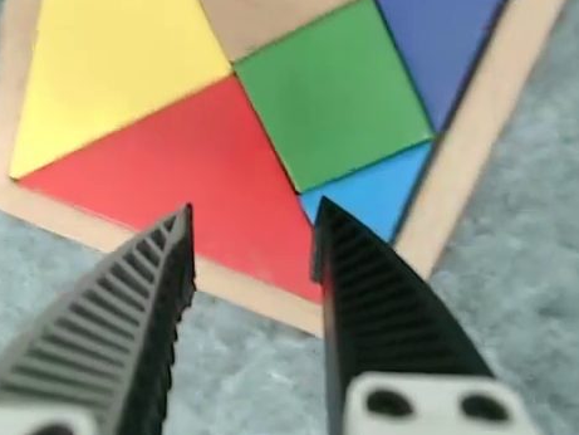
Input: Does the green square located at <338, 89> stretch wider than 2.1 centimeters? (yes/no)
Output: Yes.
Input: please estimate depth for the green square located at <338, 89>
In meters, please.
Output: 0.140 meters.
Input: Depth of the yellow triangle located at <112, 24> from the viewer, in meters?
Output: 0.146 meters.
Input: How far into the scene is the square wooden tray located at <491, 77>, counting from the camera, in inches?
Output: 5.3 inches.
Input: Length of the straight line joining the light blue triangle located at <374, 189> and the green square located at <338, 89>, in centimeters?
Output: 2.7 centimeters.
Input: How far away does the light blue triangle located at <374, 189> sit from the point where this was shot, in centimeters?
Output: 14.6 centimeters.
